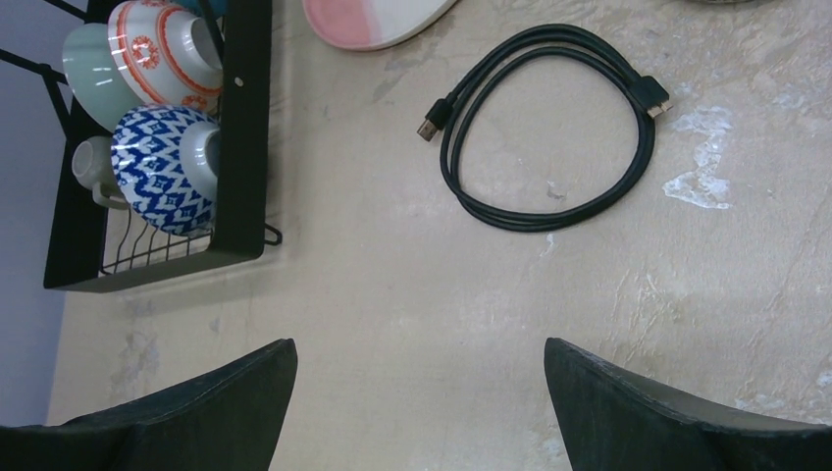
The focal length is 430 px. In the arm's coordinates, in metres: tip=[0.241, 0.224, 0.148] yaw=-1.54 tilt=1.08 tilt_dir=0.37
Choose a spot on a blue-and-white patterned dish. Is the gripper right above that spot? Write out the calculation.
Blue-and-white patterned dish: pixel (166, 137)
Where the gripper would land: (538, 345)
Gap right in the picture ≈ -0.242 m
Gap up in the picture ≈ 0.157 m
Picture right, in the arm's axes = (cos(yaw), sin(yaw)) = (cos(-1.54), sin(-1.54)) = (0.031, -1.000)
Picture up, in the arm's axes = (-sin(yaw), cos(yaw)) = (1.000, 0.031)
Move = gap right · picture right + gap up · picture up = -0.242 · (0.031, -1.000) + 0.157 · (1.000, 0.031) = (0.149, 0.247) m
New position = tip + move = (0.241, 0.224) + (0.149, 0.247) = (0.390, 0.471) m
Distance to move = √(0.149² + 0.247²) = 0.288 m
Lined up (within 0.02 m)? 0.288 ≥ 0.02, so no
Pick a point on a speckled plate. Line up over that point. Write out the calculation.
Speckled plate: pixel (362, 25)
Where the gripper would land: (538, 345)
Gap right in the picture ≈ -0.129 m
Gap up in the picture ≈ 0.275 m
Picture right, in the arm's axes = (cos(yaw), sin(yaw)) = (cos(-1.54), sin(-1.54)) = (0.031, -1.000)
Picture up, in the arm's axes = (-sin(yaw), cos(yaw)) = (1.000, 0.031)
Move = gap right · picture right + gap up · picture up = -0.129 · (0.031, -1.000) + 0.275 · (1.000, 0.031) = (0.271, 0.138) m
New position = tip + move = (0.241, 0.224) + (0.271, 0.138) = (0.512, 0.362) m
Distance to move = √(0.271² + 0.138²) = 0.304 m
Lined up before moving (within 0.02 m)? 0.304 ≥ 0.02, so no
